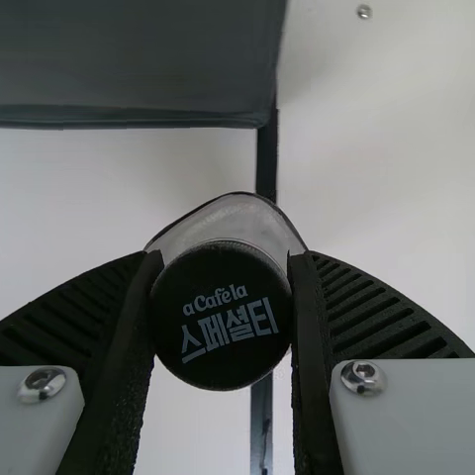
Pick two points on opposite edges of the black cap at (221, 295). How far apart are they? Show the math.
Real size ~ 3.9 cm
Edge pixels: (221, 241), (221, 389)
Size in the image = 389 - 241 = 148 px
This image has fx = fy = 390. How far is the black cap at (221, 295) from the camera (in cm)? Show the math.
Depth = focal length * real size / size in the image = 390 * 3.9 / 148 = 10.3 cm
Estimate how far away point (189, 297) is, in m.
0.098
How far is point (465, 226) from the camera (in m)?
0.338
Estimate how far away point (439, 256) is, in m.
0.334
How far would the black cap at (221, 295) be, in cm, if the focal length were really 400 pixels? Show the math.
Depth = focal length * real size / size in the image = 400 * 3.9 / 148 = 10.5 cm
